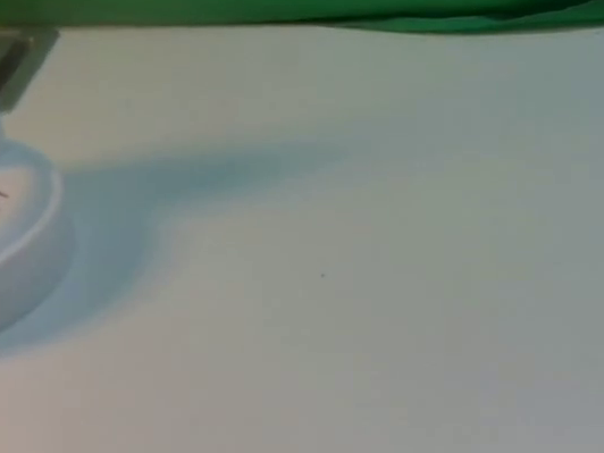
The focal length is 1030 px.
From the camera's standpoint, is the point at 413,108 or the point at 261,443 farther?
the point at 413,108

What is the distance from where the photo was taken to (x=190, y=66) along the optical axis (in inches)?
23.99

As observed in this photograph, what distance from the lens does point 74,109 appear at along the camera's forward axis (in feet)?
1.876

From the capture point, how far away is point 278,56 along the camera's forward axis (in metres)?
0.613

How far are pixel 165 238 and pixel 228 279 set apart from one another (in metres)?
0.045

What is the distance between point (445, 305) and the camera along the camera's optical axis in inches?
15.40

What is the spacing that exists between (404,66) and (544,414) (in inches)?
11.67

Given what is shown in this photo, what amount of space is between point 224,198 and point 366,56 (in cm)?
16.8

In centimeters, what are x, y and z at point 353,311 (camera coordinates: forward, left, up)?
(39.5, -2.0, -3.3)

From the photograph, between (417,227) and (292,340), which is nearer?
(292,340)

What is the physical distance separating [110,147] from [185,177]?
5.5cm

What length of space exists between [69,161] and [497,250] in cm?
21.9

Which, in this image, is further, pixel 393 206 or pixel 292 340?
pixel 393 206

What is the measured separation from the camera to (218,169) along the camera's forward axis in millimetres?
501

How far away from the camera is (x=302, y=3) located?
650mm

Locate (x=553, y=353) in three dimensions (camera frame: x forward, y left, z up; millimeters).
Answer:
(360, -89, -46)

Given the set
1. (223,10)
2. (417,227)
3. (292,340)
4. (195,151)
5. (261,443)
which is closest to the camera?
(261,443)

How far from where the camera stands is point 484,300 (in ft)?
1.283

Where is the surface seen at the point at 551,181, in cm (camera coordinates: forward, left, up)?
(46.2, -11.4, 2.1)

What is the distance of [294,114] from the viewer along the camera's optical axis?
0.545 m

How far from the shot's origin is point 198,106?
0.563m

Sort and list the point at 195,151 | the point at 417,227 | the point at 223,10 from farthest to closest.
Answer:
the point at 223,10 → the point at 195,151 → the point at 417,227
